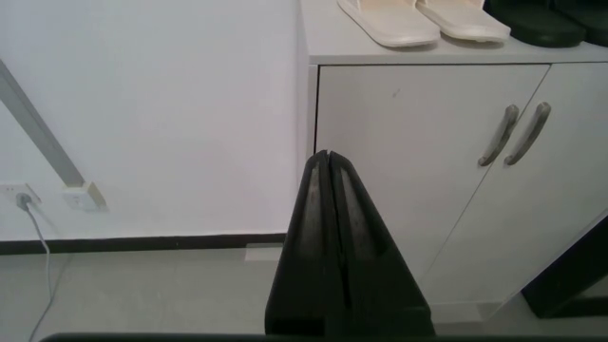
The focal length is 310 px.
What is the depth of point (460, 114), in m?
0.29
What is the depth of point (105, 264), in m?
0.75
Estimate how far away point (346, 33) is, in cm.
26.8
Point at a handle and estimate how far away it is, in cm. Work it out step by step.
Position in the image: (511, 113)
Edges: (484, 166), (516, 107)
Size in the image = sqrt((516 - 484)**2 + (166 - 107)**2) = 67 px
Physical size ~ 6.7 cm
Depth = focal length * physical size / size in the image = 310 * 6.7 / 67 = 31.0 cm
